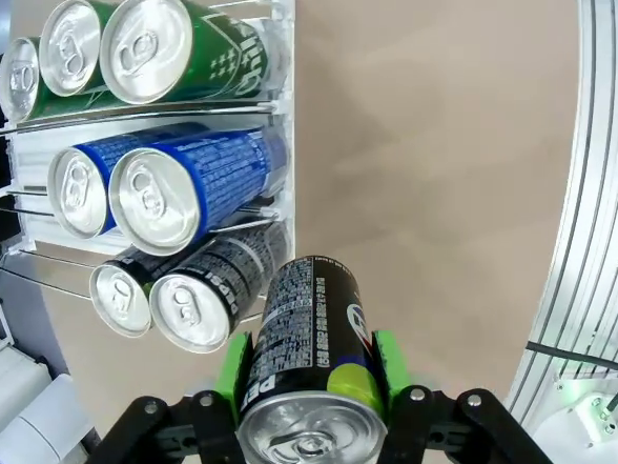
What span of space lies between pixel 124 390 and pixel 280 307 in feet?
1.447

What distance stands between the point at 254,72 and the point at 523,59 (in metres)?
0.191

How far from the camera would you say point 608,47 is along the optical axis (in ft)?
0.954

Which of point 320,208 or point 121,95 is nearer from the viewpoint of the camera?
point 121,95

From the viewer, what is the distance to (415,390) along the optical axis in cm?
10.4

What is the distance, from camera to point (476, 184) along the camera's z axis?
0.264 metres

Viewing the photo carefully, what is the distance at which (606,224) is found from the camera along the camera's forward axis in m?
0.357

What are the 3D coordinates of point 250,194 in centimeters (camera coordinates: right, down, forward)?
(-3.5, -2.3, 22.6)

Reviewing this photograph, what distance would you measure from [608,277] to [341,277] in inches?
16.50

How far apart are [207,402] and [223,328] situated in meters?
0.103

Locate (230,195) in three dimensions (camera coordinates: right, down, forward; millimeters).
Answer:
(-41, -19, 193)

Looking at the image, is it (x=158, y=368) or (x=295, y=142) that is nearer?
(x=295, y=142)

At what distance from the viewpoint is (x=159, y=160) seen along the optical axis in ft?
0.524

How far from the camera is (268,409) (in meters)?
0.102

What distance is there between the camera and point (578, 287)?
390mm

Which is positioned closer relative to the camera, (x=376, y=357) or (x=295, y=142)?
(x=376, y=357)

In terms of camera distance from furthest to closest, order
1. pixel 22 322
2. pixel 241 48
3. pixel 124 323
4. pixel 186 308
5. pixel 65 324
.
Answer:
pixel 22 322 > pixel 65 324 > pixel 124 323 > pixel 186 308 > pixel 241 48

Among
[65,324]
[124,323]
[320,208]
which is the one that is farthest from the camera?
[65,324]

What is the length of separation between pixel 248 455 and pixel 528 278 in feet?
0.871

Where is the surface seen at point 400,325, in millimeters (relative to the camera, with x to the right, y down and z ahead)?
(81, 82, 319)

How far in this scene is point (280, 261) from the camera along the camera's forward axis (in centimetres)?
28.9

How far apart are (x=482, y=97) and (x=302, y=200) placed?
0.528ft

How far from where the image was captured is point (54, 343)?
192.9 centimetres
